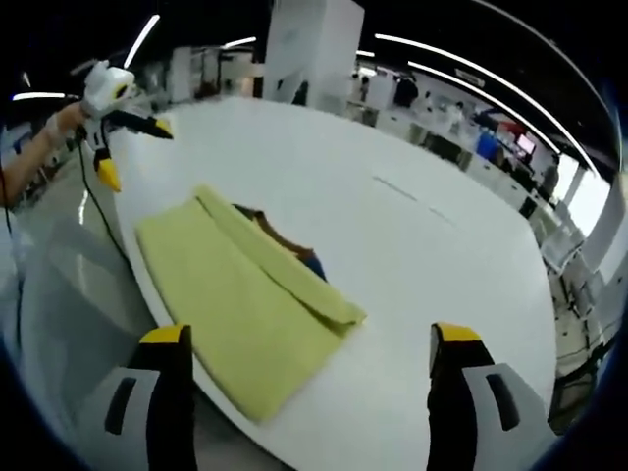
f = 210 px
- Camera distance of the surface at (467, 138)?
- Approximately 63.4 in
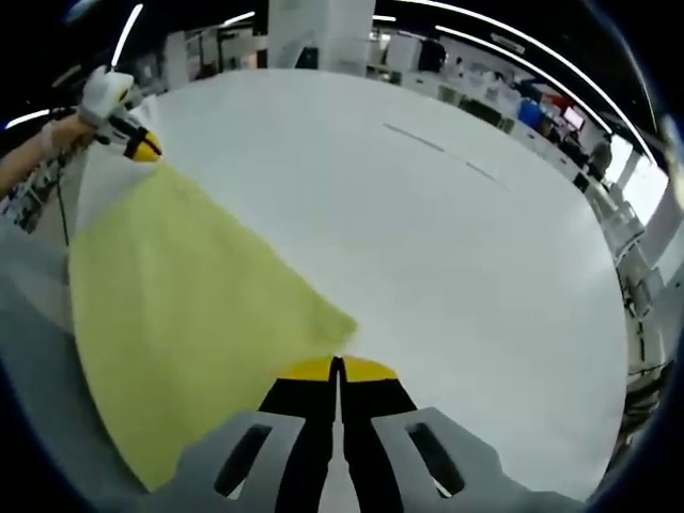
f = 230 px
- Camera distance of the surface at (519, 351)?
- Approximately 5.6 in
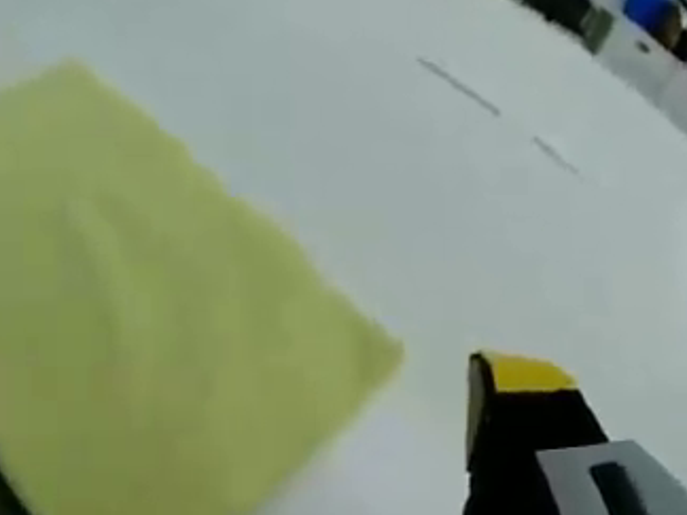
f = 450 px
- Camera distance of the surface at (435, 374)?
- Approximately 11.3 in
